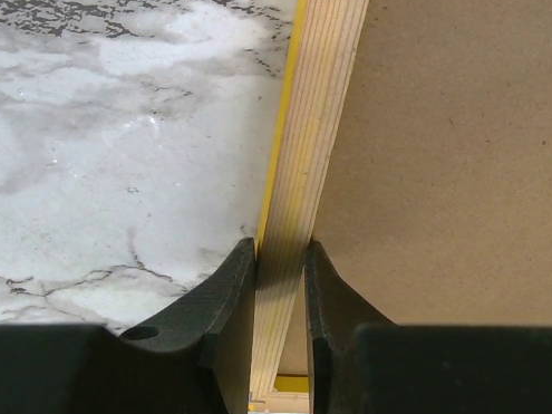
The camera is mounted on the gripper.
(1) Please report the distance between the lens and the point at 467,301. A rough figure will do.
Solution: 17 cm
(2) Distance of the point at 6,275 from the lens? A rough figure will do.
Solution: 17 cm
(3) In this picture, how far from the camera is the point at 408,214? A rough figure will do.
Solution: 15 cm
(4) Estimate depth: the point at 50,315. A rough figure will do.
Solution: 18 cm
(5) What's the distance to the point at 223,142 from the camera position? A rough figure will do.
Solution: 14 cm
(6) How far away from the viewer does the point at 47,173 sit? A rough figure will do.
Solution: 14 cm
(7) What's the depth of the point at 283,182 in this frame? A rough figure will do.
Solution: 13 cm
